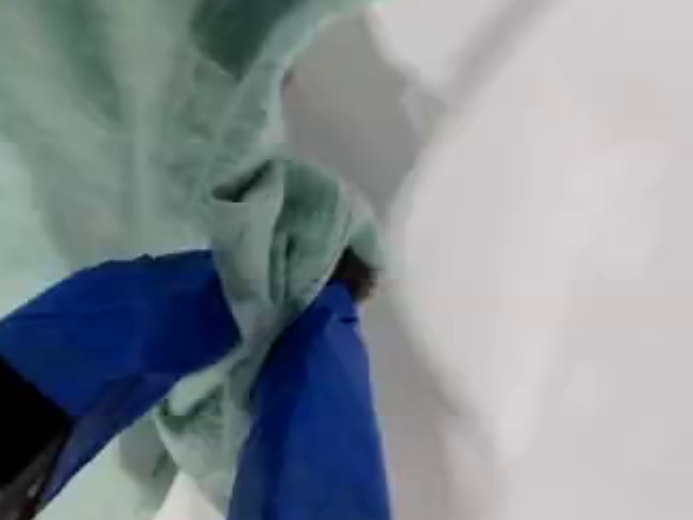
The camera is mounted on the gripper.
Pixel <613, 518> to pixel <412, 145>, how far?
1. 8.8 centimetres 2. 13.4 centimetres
1. 8.8 centimetres

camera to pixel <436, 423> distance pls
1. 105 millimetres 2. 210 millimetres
2. 210 millimetres

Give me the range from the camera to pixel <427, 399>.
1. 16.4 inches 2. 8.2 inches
2. 8.2 inches

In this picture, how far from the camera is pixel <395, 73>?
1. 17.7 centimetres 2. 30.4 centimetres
1. 17.7 centimetres

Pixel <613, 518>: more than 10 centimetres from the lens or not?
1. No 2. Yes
2. Yes

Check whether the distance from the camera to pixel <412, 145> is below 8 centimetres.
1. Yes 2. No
2. No

